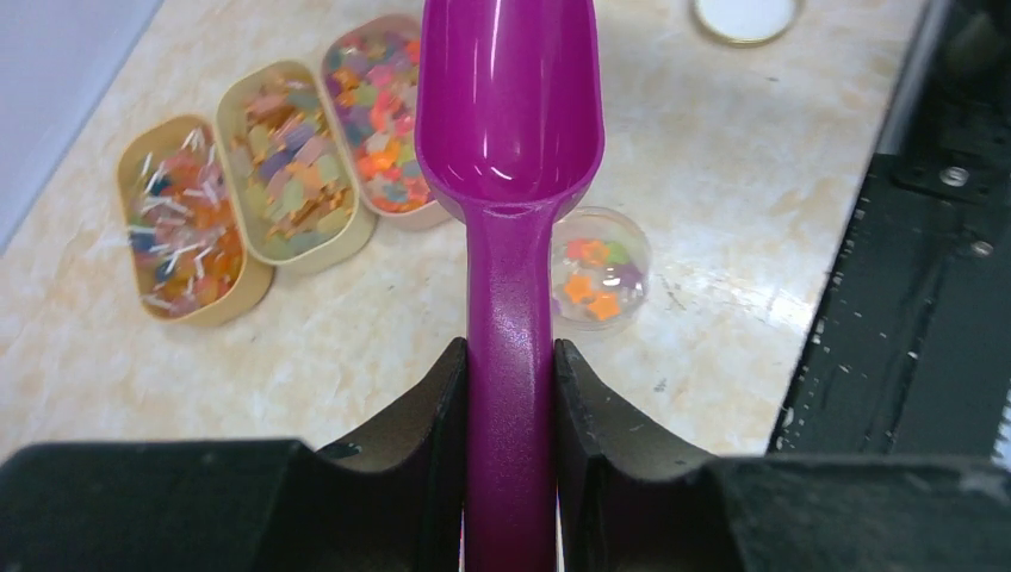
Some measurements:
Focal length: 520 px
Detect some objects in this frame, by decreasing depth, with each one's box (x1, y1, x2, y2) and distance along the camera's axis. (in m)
- orange star candy: [331, 68, 360, 92], 0.446 m
- clear plastic bowl: [551, 207, 651, 338], 0.397 m
- orange star candy: [564, 275, 594, 304], 0.392 m
- orange star candy: [587, 293, 621, 321], 0.385 m

